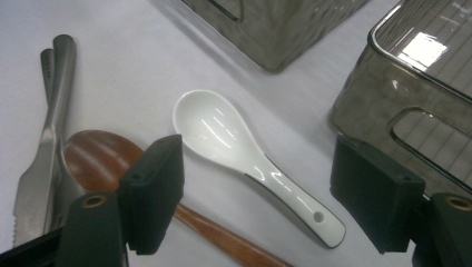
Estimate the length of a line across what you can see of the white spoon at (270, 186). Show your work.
Actual size ≈ 13.4 cm
Edge pixels: (180, 97), (331, 247)
Size in the image = √((331 − 180)² + (247 − 97)²) = 213 px
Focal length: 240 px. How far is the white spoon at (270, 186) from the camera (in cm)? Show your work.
Distance = focal length × actual size ÷ size in the image = 240 × 13.4 ÷ 213 = 15.1 cm
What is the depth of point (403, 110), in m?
0.117
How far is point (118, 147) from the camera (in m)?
0.160
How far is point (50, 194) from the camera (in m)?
0.154
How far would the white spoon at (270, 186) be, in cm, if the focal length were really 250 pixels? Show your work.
Distance = focal length × actual size ÷ size in the image = 250 × 13.4 ÷ 213 = 15.7 cm
